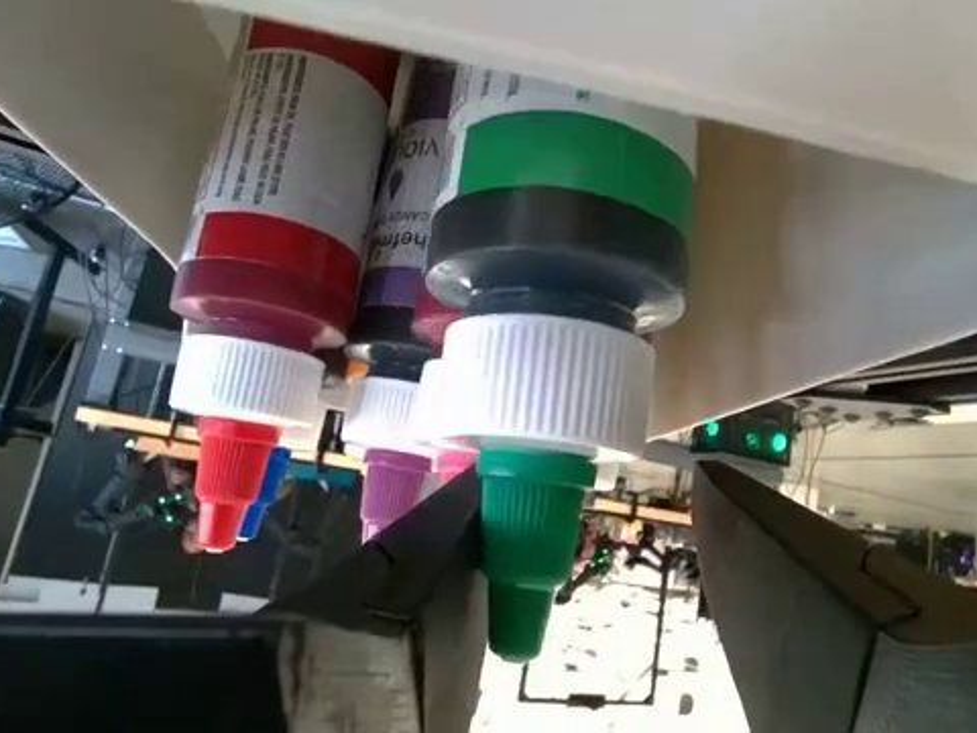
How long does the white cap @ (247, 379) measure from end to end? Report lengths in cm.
3 centimetres
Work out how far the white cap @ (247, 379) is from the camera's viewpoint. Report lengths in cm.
12 centimetres
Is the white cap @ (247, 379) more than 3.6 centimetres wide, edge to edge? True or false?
false
